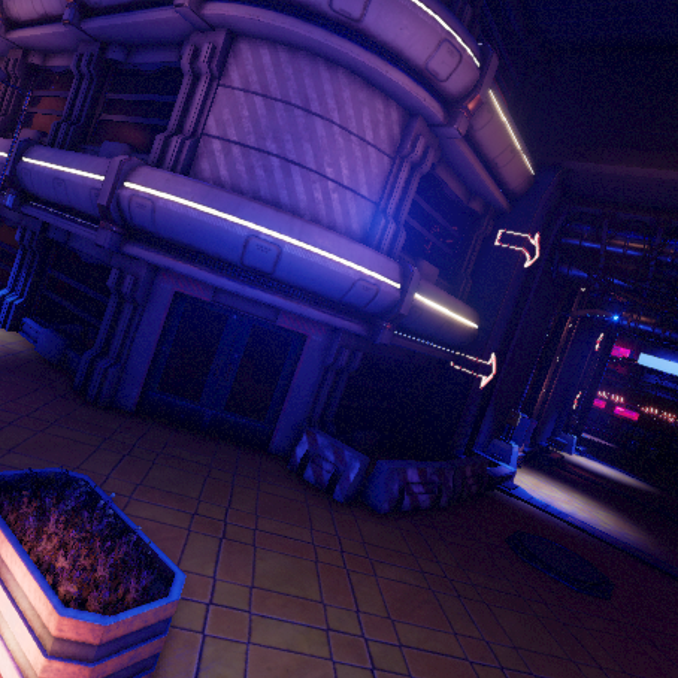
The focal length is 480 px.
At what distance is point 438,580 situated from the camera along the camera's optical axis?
728 centimetres

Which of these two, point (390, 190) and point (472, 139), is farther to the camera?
point (472, 139)

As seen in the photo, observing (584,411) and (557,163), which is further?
(584,411)

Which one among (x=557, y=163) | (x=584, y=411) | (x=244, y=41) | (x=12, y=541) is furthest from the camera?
(x=584, y=411)

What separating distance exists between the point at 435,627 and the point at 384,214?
7.43 metres

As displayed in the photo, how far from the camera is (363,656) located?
511cm

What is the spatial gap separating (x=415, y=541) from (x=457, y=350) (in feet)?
23.1

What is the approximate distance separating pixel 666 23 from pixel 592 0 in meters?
1.89

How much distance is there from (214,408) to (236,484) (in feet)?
7.69

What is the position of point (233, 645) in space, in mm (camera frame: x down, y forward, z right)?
(2940, 4649, -1002)

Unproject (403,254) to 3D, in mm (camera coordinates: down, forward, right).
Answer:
(-2036, 11437, 1579)

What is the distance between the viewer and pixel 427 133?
33.3 feet

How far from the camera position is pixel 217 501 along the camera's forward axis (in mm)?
7369

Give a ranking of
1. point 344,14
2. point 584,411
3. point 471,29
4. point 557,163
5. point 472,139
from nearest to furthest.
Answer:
1. point 344,14
2. point 471,29
3. point 472,139
4. point 557,163
5. point 584,411

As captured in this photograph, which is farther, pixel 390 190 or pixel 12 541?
pixel 390 190

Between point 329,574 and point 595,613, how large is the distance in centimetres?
494

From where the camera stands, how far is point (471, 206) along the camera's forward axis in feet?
43.9

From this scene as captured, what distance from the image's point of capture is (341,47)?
8.39 metres

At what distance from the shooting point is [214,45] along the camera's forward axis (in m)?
9.13

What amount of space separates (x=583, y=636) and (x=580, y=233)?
12962 mm

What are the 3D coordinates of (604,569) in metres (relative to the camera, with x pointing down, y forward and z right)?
(4.96, 10.20, 5.72)

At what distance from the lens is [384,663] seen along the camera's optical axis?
510 cm

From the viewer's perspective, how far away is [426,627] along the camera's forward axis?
5.98 m
